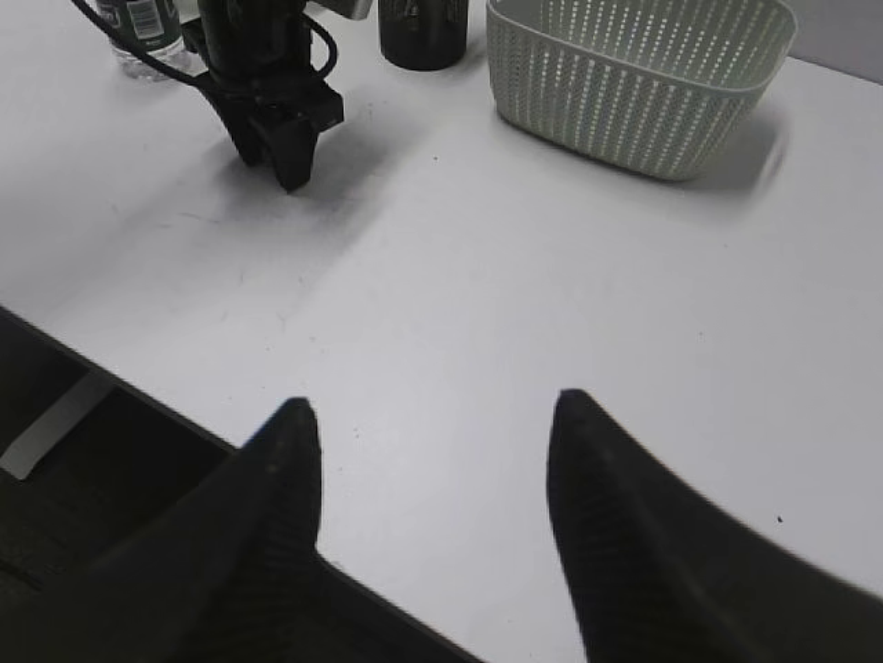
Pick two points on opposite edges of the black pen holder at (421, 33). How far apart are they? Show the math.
Real size ~ 7.4 cm
Edges: (380, 35), (467, 35)
Apparent size = 467 - 380 = 87 px
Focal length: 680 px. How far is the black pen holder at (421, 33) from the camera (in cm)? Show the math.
Depth = focal length * real size / apparent size = 680 * 7.4 / 87 = 57.8 cm
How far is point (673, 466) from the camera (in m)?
0.357
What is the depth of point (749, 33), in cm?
50.8
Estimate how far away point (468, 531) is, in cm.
33.4
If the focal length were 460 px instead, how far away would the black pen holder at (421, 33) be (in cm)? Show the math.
Depth = focal length * real size / apparent size = 460 * 7.4 / 87 = 39.1 cm
